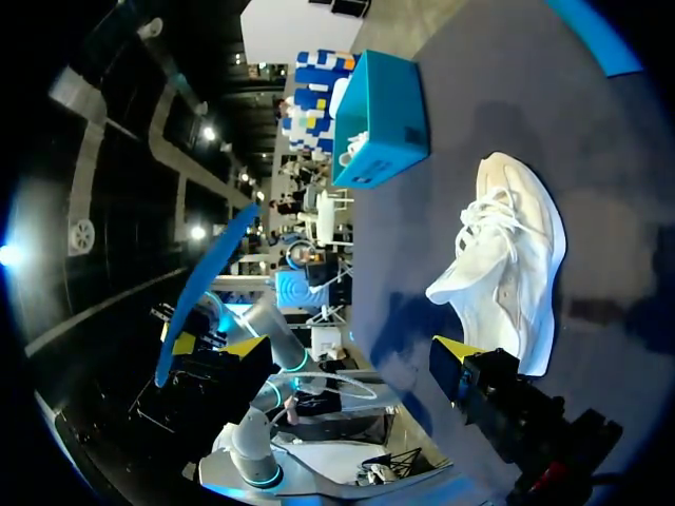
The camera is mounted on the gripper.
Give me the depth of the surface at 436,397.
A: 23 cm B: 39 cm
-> B
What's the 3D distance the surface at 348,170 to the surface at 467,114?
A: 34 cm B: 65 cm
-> A
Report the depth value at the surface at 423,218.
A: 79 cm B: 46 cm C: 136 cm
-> B
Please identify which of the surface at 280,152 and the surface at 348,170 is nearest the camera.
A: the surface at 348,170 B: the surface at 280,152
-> A
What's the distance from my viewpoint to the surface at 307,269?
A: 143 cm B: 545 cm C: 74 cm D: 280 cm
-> D
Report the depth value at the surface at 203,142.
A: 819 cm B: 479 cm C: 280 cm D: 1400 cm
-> B
